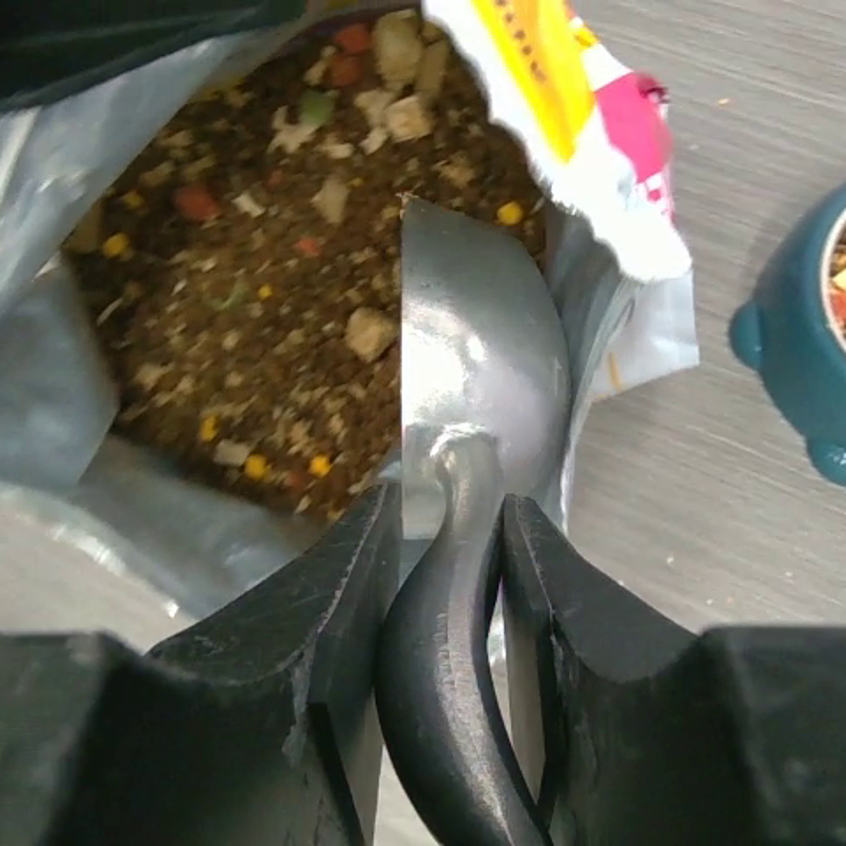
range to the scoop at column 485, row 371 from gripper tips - 1.3 in
